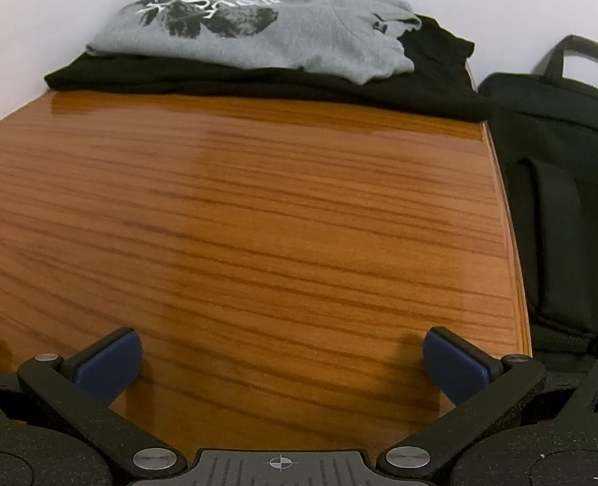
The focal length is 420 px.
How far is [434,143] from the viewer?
0.296m

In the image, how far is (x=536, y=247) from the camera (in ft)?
1.467

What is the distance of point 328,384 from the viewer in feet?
0.496

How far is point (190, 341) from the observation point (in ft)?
0.537

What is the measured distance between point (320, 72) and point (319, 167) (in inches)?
4.97

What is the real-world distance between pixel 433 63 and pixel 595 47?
14.12 inches

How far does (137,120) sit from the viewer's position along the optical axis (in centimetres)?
31.3

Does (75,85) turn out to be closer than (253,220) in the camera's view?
No

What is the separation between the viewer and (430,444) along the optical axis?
6.4cm

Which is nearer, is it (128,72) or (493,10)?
(128,72)

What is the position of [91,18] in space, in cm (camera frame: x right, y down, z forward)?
(-23.3, -25.7, 42.1)

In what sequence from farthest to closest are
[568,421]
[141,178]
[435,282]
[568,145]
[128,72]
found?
[568,145] → [128,72] → [141,178] → [435,282] → [568,421]

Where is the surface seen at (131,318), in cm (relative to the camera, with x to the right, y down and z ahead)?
(-6.7, 3.1, 16.9)

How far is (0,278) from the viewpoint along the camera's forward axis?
0.597ft

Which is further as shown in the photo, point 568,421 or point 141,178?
point 141,178

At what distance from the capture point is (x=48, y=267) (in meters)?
0.190

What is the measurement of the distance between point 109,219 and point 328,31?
268 millimetres

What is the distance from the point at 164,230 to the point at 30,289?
0.073m

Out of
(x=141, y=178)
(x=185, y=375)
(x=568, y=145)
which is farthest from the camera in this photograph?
(x=568, y=145)

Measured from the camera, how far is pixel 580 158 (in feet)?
1.799

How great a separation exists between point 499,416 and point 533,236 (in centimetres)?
45.5

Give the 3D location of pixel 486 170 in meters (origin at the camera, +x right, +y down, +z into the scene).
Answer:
(0.125, -0.048, 0.275)

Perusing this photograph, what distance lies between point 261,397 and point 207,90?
0.276 m
